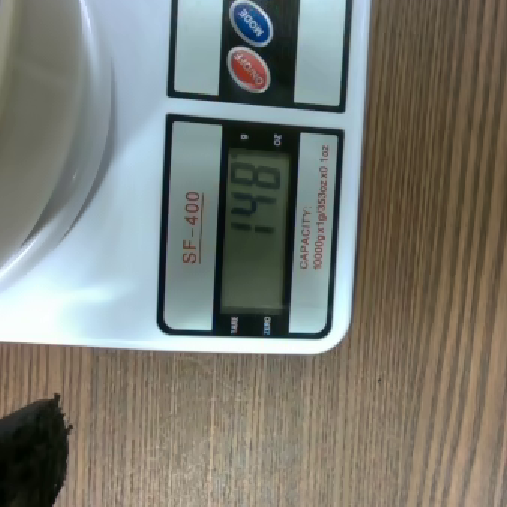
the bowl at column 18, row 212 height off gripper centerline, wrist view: up by 40 millimetres
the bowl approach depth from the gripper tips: 15 millimetres
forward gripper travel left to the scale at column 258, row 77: 90 millimetres
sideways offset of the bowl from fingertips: left by 53 millimetres
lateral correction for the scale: left
